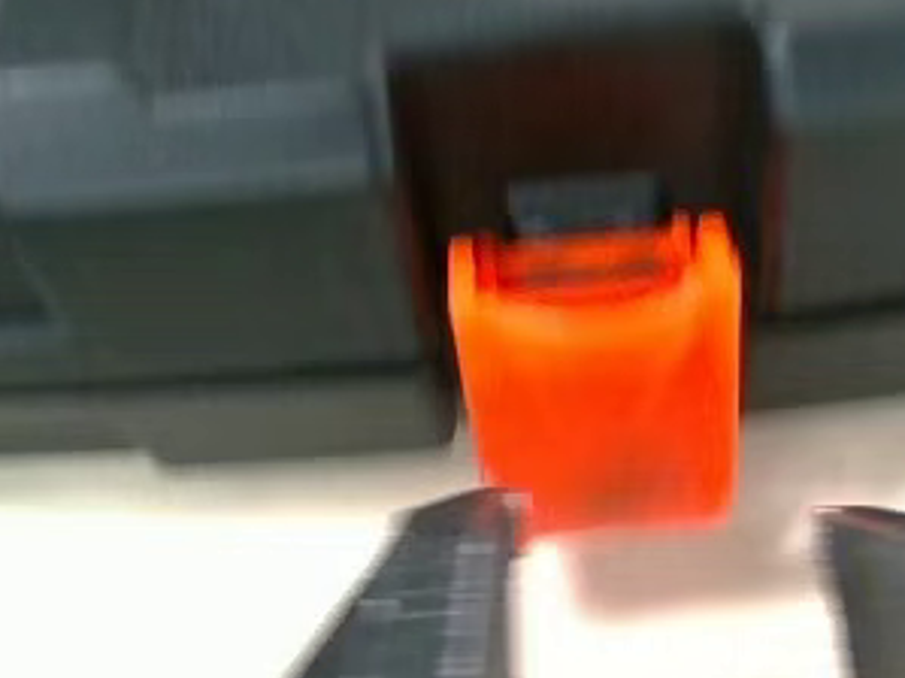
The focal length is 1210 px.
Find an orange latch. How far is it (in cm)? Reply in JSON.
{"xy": [594, 337], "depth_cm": 11.2}
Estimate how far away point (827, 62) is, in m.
0.10
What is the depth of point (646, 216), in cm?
11.6
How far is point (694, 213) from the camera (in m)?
0.12
